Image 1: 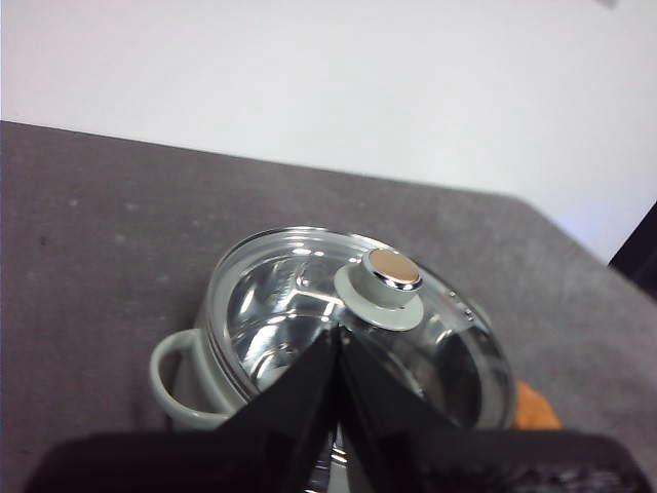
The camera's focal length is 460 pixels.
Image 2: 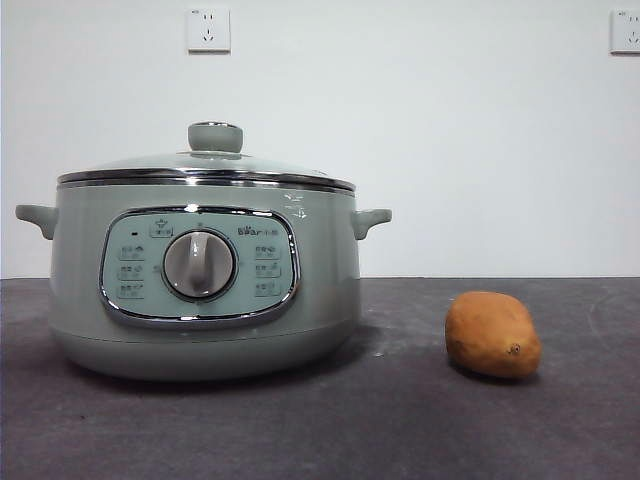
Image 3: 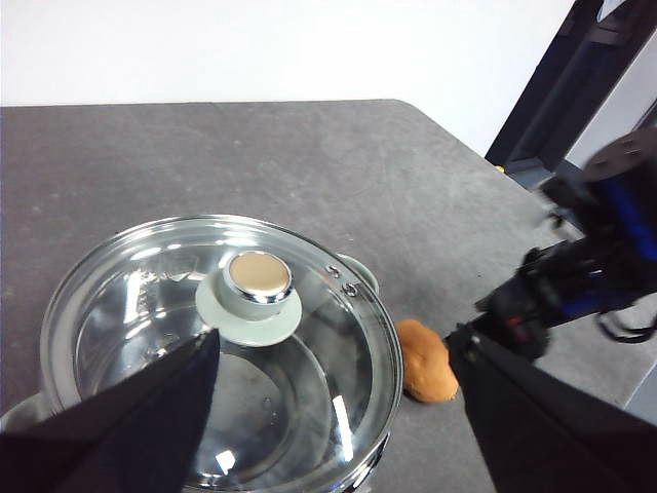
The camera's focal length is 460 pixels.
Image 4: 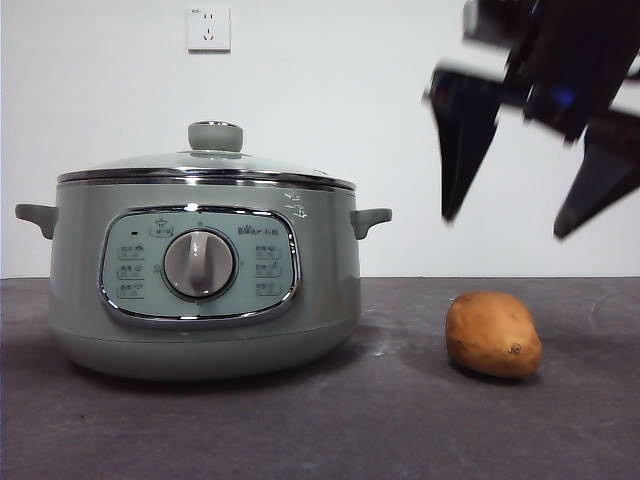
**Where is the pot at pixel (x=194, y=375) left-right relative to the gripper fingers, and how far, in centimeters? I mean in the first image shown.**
9.1 centimeters to the left, roughly.

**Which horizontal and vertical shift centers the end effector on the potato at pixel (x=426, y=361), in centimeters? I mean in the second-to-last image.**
About 9.3 centimeters to the right and 20.7 centimeters down.

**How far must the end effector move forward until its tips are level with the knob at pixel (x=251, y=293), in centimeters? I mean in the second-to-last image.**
About 14.2 centimeters.

